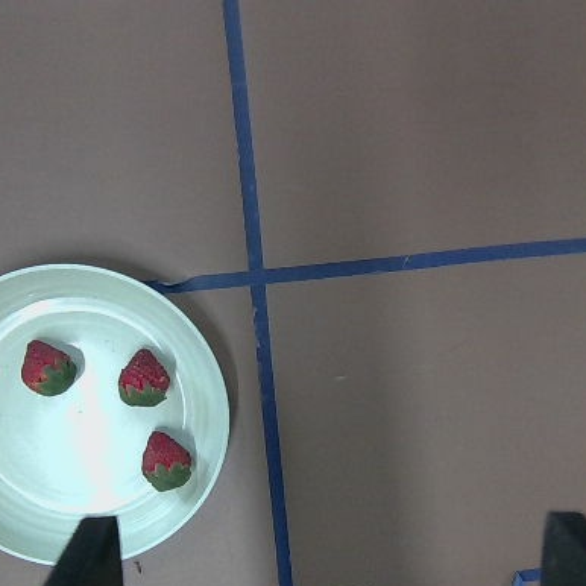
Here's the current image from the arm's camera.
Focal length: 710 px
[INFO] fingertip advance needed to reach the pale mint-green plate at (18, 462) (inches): 11.6
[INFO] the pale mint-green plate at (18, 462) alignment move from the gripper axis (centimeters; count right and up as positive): [-19.1, -9.1]
